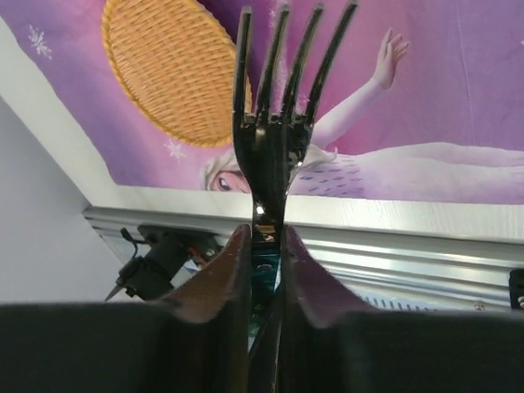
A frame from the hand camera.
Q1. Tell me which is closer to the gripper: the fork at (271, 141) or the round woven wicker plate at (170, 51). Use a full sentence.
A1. If you compare the fork at (271, 141) and the round woven wicker plate at (170, 51), the one nearest the gripper jaws is the fork.

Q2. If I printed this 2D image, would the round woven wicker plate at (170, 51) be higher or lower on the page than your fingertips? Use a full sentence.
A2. The round woven wicker plate at (170, 51) is higher in the 2D image.

